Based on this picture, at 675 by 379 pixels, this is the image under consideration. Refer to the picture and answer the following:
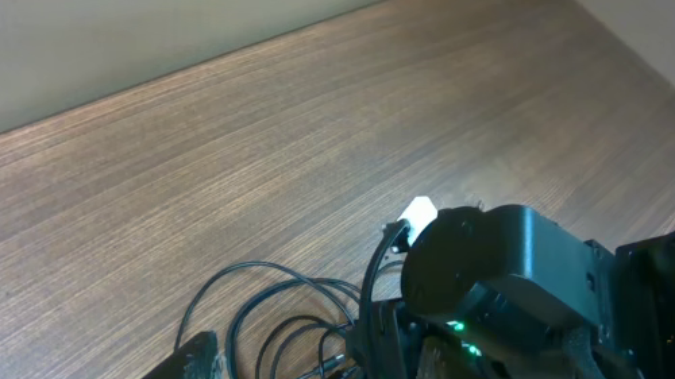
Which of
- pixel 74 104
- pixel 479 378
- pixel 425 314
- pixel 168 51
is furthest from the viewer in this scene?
pixel 168 51

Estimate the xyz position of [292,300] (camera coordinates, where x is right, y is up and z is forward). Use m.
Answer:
(-0.042, -0.101, 0.397)

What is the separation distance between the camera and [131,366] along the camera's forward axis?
1.085ft

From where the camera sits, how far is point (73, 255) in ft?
1.173

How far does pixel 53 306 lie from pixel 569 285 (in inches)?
14.13

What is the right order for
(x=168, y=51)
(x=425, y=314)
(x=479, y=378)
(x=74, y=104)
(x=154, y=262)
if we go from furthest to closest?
(x=168, y=51)
(x=74, y=104)
(x=154, y=262)
(x=425, y=314)
(x=479, y=378)

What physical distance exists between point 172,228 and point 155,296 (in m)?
0.064

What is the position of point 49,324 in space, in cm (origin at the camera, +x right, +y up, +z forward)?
(-22.4, -10.5, 32.8)

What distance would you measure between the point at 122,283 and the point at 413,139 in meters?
0.361

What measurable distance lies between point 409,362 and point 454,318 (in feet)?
0.322

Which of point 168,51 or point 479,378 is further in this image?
point 168,51

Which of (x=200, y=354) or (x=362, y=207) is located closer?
(x=200, y=354)

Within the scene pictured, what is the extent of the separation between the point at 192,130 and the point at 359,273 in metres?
0.227

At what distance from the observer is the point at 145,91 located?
460 mm

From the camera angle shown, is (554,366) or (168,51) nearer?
(554,366)

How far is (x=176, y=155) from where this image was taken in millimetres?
434

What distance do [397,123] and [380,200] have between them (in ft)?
0.390

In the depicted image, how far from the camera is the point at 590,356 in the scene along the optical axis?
18.0 centimetres

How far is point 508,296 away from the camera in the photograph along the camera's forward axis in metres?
0.181

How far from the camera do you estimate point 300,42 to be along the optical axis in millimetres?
571

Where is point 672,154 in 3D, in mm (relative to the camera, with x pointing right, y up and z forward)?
(531, 55, 704)

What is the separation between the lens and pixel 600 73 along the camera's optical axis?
76.1cm

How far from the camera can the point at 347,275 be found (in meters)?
0.426
